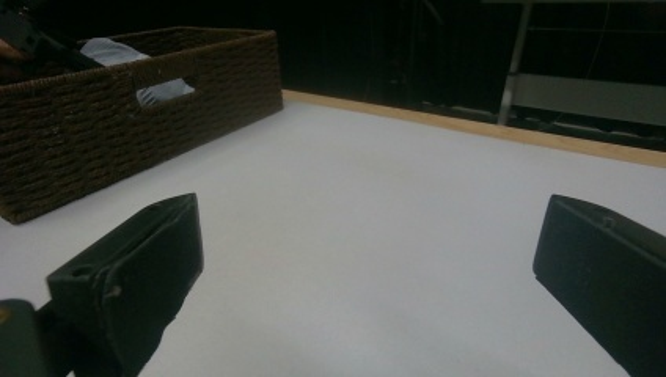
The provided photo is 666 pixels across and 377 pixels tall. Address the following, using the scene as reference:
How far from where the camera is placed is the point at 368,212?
12.37 inches

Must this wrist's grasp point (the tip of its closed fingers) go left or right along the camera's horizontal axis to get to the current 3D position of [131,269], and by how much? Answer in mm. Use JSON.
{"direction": "left", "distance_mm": 45}

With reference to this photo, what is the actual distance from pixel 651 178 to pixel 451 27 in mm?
1611

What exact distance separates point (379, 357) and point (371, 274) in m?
0.065

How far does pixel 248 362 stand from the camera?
0.648ft

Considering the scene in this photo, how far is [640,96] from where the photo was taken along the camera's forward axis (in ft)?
4.464

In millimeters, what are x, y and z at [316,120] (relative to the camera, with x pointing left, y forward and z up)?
(24, 521, 103)

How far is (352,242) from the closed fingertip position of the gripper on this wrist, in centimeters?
17.3

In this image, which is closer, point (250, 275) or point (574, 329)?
point (574, 329)

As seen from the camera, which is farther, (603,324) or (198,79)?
(198,79)

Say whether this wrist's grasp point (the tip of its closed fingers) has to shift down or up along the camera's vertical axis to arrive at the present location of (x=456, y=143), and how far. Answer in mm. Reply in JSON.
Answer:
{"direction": "up", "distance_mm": 62}

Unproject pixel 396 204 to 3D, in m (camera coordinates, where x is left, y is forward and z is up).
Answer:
(-0.060, 0.321, -0.016)

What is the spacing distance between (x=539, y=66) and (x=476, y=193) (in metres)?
1.618

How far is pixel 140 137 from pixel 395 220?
30.3 cm

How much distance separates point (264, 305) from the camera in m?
0.231

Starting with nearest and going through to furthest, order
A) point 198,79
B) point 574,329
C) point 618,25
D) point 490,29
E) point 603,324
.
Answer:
point 603,324
point 574,329
point 198,79
point 618,25
point 490,29

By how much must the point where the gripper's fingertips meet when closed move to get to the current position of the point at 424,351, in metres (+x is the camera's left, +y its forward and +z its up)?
(-0.045, 0.085, -0.088)

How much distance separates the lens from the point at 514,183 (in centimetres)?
34.3

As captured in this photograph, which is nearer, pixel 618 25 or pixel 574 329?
pixel 574 329

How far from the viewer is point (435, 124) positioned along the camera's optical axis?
0.528 meters

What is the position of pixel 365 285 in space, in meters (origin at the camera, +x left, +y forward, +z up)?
(-0.023, 0.241, -0.069)

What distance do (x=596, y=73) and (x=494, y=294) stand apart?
1.767 metres

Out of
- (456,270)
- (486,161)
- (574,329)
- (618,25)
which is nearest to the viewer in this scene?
(574,329)

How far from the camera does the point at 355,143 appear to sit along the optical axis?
44.4 cm

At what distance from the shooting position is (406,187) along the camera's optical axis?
0.347 metres

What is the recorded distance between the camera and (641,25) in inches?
54.11

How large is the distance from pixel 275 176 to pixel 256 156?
6.2cm
